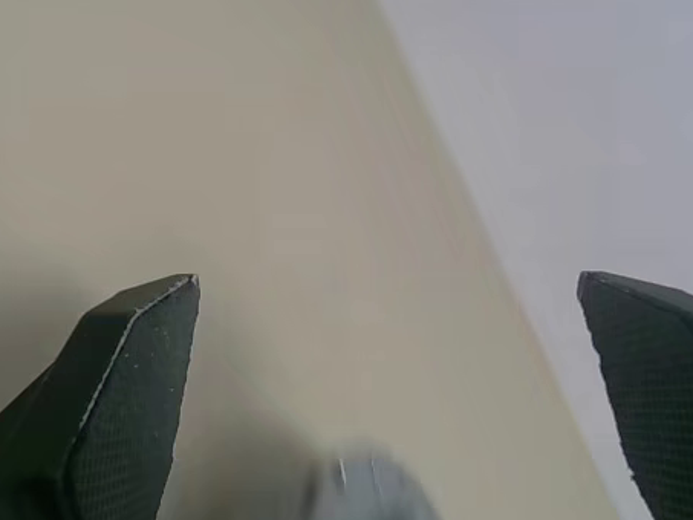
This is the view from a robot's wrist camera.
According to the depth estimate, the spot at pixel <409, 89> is 48 centimeters from the camera.
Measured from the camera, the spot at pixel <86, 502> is 6 centimeters away.
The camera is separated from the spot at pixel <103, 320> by 7 centimeters.
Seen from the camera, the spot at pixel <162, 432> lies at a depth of 8 centimeters.
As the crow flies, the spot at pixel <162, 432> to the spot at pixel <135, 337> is 2 centimeters.
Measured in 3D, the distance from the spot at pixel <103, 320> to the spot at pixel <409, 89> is 44 centimeters.
